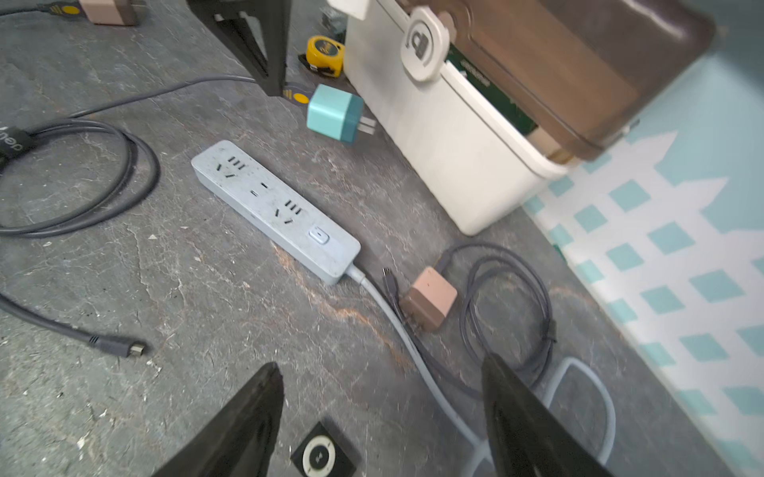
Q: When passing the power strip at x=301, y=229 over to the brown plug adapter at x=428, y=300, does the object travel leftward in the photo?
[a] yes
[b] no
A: b
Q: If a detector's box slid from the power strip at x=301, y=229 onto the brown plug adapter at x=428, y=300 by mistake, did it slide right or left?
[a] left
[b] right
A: b
